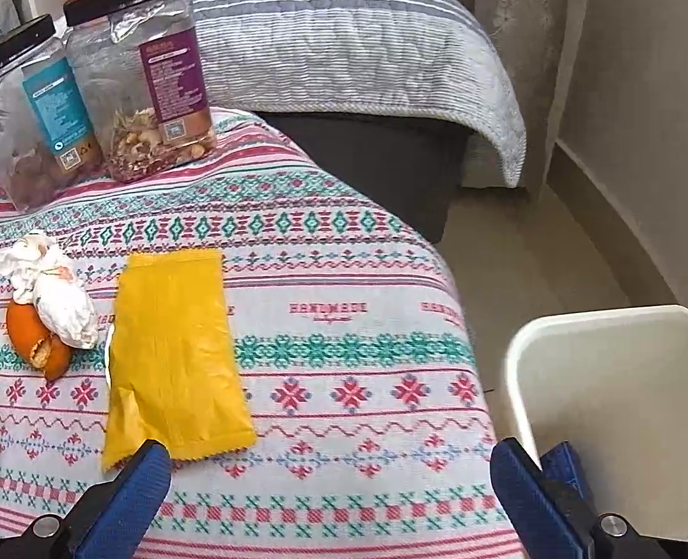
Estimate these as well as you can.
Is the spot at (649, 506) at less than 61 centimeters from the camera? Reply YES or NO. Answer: YES
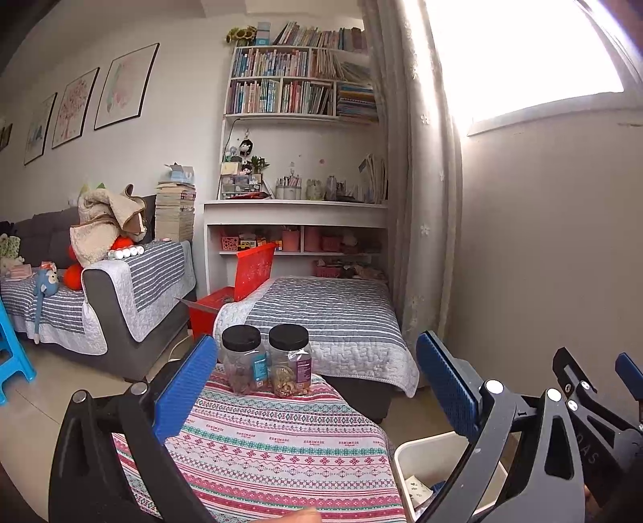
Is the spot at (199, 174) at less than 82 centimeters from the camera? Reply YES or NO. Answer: NO
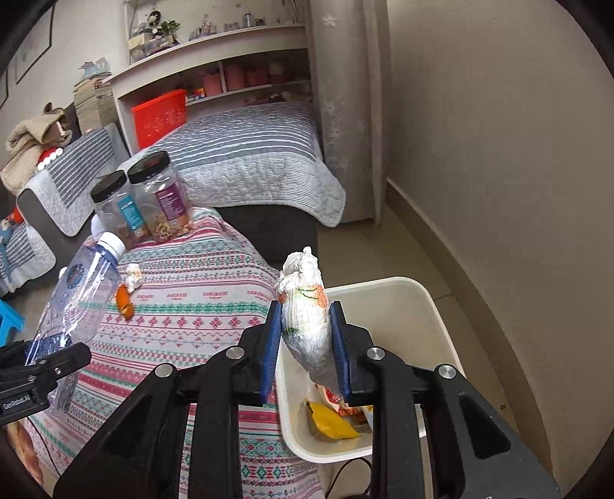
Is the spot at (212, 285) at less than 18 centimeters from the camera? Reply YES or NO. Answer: NO
